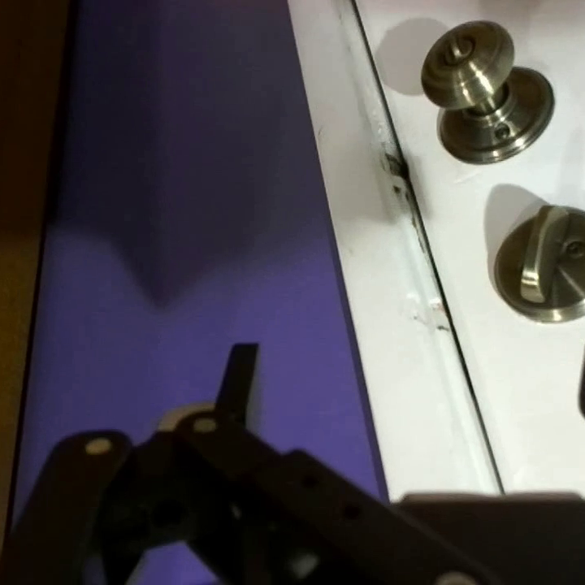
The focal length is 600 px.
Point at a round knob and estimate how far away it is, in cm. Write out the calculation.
Pixel: (466, 67)
Edge pixels: (423, 65), (512, 65)
Apparent size = 512 - 423 = 89 px
Actual size ≈ 4.7 cm
Depth = focal length × actual size / apparent size = 600 × 4.7 / 89 = 31.7 cm
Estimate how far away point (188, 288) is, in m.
0.467
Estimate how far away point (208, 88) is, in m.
0.563
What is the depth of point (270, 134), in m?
0.486
